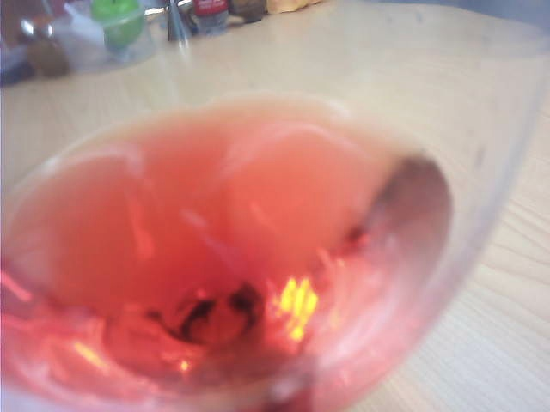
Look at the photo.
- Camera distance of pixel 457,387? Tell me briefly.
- Seen from the camera, pixel 457,387 lies at a depth of 16.9 cm.
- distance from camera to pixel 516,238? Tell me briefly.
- The distance from the camera to pixel 516,238 is 23.5 cm.
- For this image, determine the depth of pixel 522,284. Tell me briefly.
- Pixel 522,284 lies at roughly 20.8 cm from the camera.
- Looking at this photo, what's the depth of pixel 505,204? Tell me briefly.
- The distance from the camera to pixel 505,204 is 26.1 cm.
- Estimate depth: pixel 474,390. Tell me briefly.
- Pixel 474,390 sits 16.7 cm from the camera.
